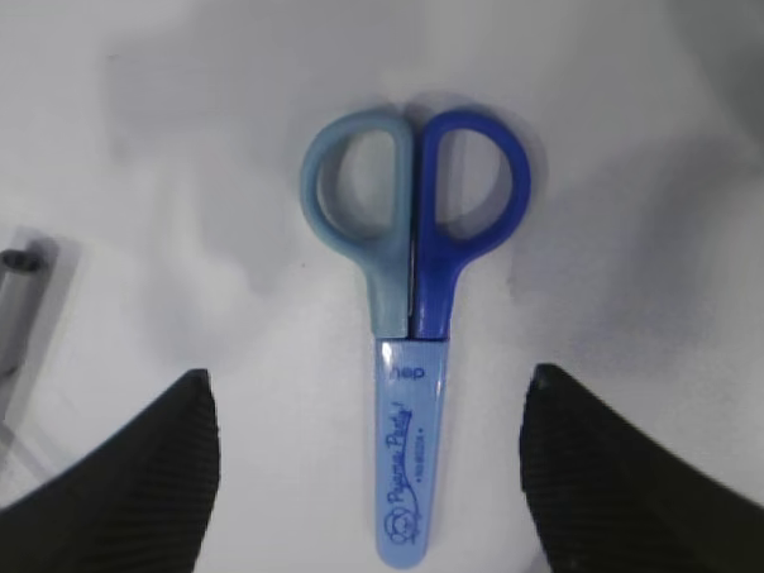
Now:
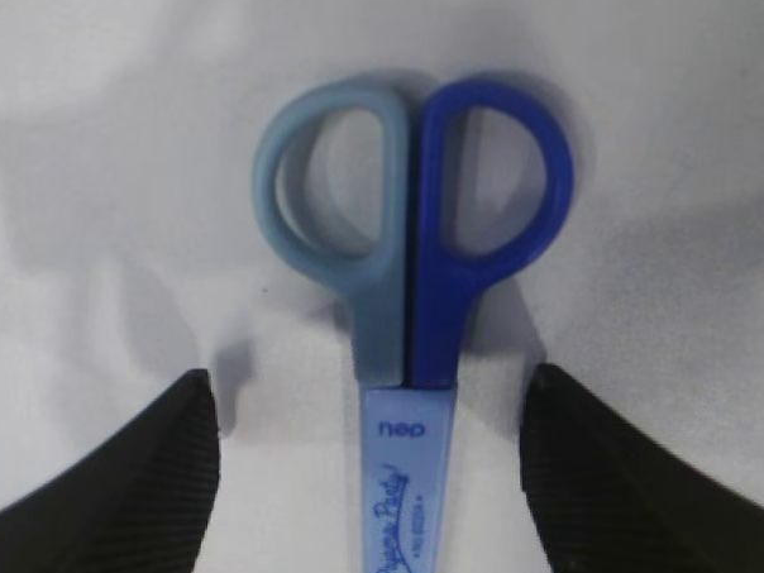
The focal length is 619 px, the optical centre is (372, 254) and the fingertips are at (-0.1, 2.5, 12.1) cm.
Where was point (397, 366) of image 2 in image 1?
[404, 323]
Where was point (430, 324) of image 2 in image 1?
[429, 289]
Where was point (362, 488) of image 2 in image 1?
[376, 422]
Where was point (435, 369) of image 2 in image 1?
[433, 325]
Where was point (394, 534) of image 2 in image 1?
[400, 462]
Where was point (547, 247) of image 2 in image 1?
[512, 231]
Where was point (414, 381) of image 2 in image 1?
[416, 334]
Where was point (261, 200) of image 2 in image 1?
[306, 197]
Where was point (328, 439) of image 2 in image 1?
[350, 384]
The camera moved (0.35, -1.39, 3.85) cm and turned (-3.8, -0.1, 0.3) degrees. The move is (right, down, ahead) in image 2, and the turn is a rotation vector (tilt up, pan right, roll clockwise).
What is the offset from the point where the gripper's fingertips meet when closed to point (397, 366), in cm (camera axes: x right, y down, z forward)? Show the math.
Same point in image 1: (404, 323)
Lens distortion: small
With the camera's turn undone = (404, 323) rotated by (3.8, 0.1, -0.3) degrees = (405, 282)
Disparity in y = 282 − 366 = -84 px
Pixels from centre = 282 − 254 = 28 px
Depth = (focal length × move down − pixels from centre × move ahead) ÷ disparity = (619 × (-1.39) − 28 × 3.85) ÷ (-84) = (-860.41 − 107.8) ÷ (-84) = -968.21 ÷ (-84) = 11.5 cm
Right of the camera = (x − centre x) × depth ÷ focal length = (397 − 372) × 11.5 ÷ 619 = 0.5 cm
Down from the camera = (y − centre y) × depth ÷ focal length = (366 − 254) × 11.5 ÷ 619 = 2.1 cm
Offset = (right, down, depth) − fingertips = (0.5, 2.1, 11.5) − (-0.1, 2.5, 12.1) = (0.6, -0.4, -0.6) cm
Would the fingertips close on that exact spot? yes
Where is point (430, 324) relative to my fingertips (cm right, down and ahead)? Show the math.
Same point in image 1: (429, 289)
Lens distortion: small
With the camera's turn undone = (429, 289) rotated by (3.8, 0.1, -0.3) degrees = (430, 248)
Disparity in y = 248 − 324 = -76 px
Pixels from centre = 248 − 254 = -6 px
Depth = (focal length × move down − pixels from centre × move ahead) ÷ disparity = (619 × (-1.39) − (-6) × 3.85) ÷ (-76) = (-860.41 − (-23.1)) ÷ (-76) = -837.31 ÷ (-76) = 11.0 cm
Right of the camera = (x − centre x) × depth ÷ focal length = (430 − 372) × 11.0 ÷ 619 = 1.0 cm
Down from the camera = (y − centre y) × depth ÷ focal length = (324 − 254) × 11.0 ÷ 619 = 1.2 cm
Offset = (right, down, depth) − fingertips = (1.0, 1.2, 11.0) − (-0.1, 2.5, 12.1) = (1.1, -1.3, -1.1) cm
Would the fingertips close on that exact spot? maybe
